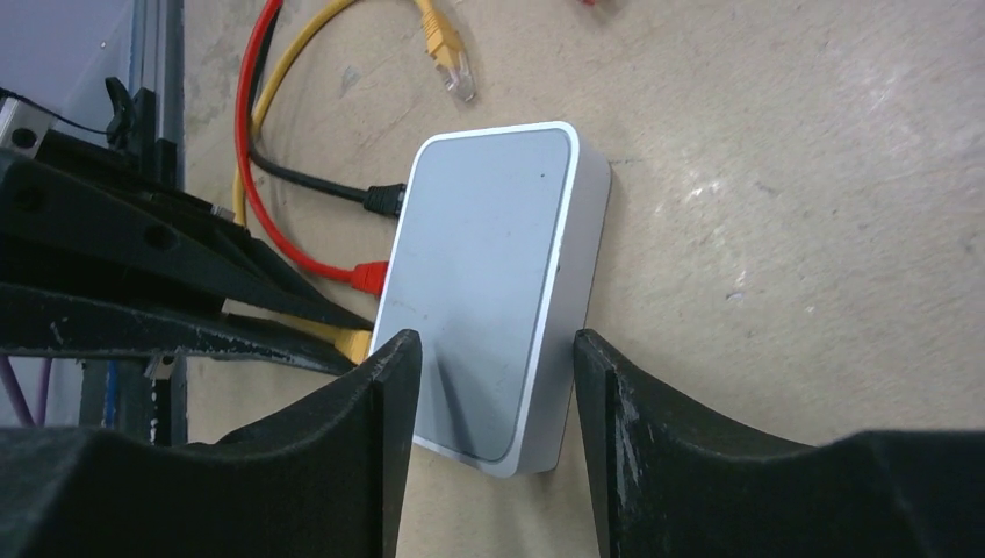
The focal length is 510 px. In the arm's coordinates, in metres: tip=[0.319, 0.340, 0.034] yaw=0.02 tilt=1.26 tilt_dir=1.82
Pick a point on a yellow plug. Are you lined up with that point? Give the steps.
Yellow plug: pixel (446, 47)
Going straight down, the gripper lands at: (495, 375)
Offset right in the picture ~ -0.019 m
Offset up in the picture ~ 0.133 m
Picture right, in the arm's axes = (cos(yaw), sin(yaw)) = (cos(0.02), sin(0.02)) = (1.000, 0.020)
Picture up, in the arm's axes = (-sin(yaw), cos(yaw)) = (-0.020, 1.000)
Move = offset right * picture right + offset up * picture up = -0.019 * (1.000, 0.020) + 0.133 * (-0.020, 1.000) = (-0.022, 0.133) m
Goal = tip + move = (0.319, 0.340) + (-0.022, 0.133) = (0.297, 0.473) m
Distance to move = sqrt((-0.022)**2 + 0.133**2) = 0.135 m
Lined up (within 0.02 m)? 0.135 >= 0.02, so no
